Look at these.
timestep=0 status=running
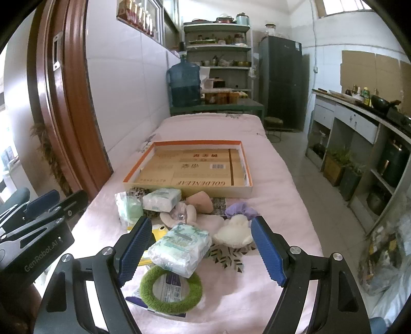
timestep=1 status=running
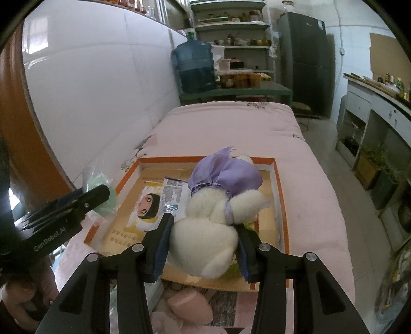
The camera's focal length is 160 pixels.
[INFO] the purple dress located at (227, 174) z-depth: 11.4 centimetres.
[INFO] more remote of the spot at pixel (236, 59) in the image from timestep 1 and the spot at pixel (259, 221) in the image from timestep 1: The spot at pixel (236, 59) in the image from timestep 1.
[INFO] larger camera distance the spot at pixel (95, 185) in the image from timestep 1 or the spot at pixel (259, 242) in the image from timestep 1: The spot at pixel (95, 185) in the image from timestep 1.
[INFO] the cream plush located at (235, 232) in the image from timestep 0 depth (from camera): 22.4 centimetres.
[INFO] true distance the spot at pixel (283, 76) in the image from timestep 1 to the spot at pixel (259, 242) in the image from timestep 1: 235.6 centimetres.
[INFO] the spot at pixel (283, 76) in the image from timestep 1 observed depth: 165.3 centimetres.
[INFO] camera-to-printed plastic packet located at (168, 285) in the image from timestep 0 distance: 15.9 centimetres.
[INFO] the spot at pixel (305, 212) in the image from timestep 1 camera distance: 22.0 centimetres.
